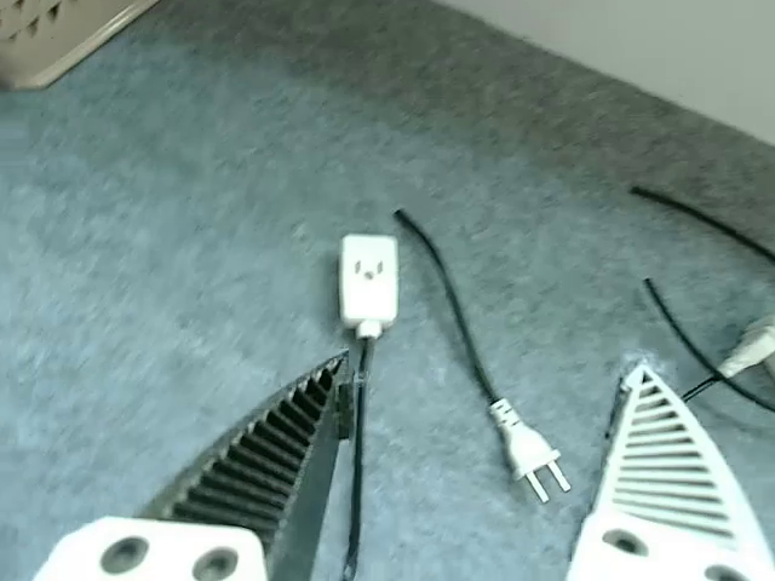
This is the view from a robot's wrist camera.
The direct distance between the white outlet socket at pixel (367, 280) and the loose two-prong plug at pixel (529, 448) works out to 5 inches.
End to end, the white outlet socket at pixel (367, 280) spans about 2 inches.
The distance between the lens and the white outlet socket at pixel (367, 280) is 11 inches.
